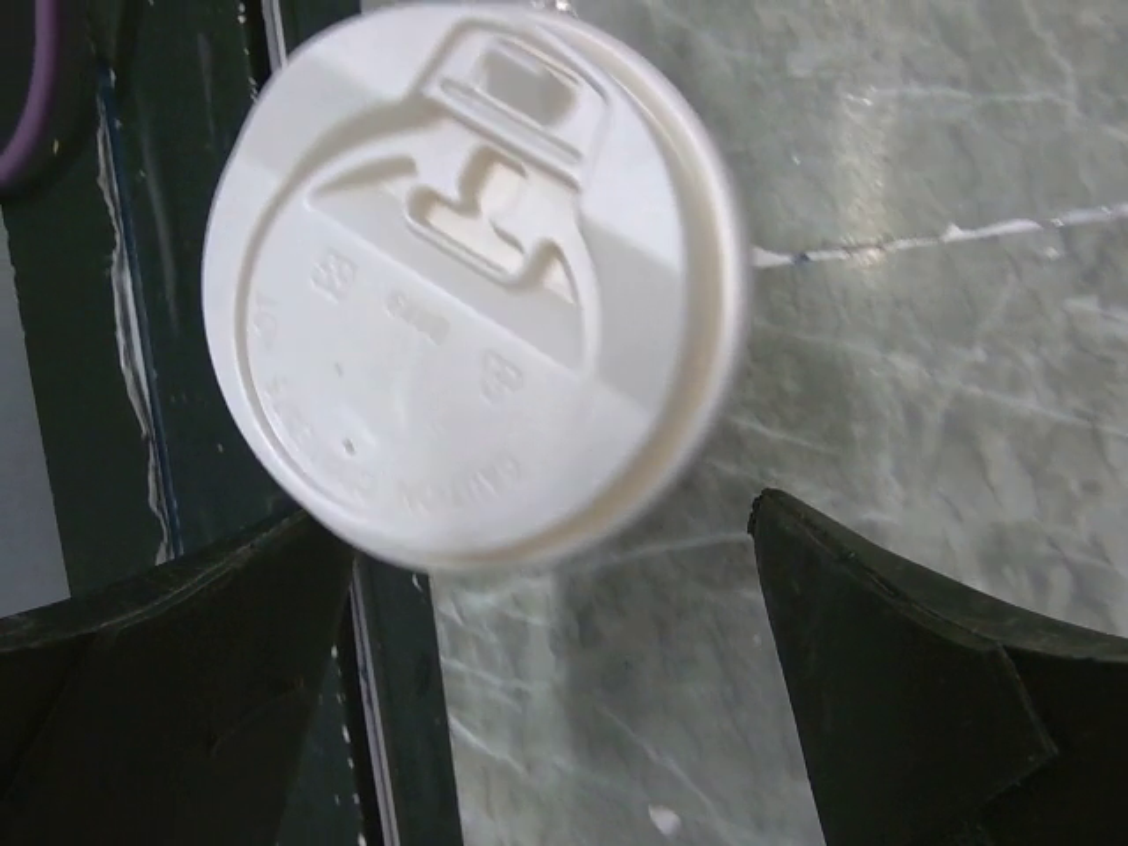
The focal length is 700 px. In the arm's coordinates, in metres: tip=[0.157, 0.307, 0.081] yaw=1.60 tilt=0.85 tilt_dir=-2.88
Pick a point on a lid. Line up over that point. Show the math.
Lid: at (476, 272)
Where the gripper would land: (552, 505)
Error right in the picture ≈ 0.004 m
Error up in the picture ≈ 0.042 m
Picture right, in the arm's axes = (cos(yaw), sin(yaw)) = (cos(1.60), sin(1.60)) = (-0.029, 1.000)
Picture up, in the arm's axes = (-sin(yaw), cos(yaw)) = (-1.000, -0.029)
Move = error right × picture right + error up × picture up = 0.004 × (-0.029, 1.000) + 0.042 × (-1.000, -0.029) = (-0.042, 0.003) m
Target = tip + move = (0.157, 0.307) + (-0.042, 0.003) = (0.115, 0.310) m
Distance to move = √((-0.042)² + 0.003²) = 0.042 m
Lined up before moving (within 0.02 m)? 0.042 ≥ 0.02, so no
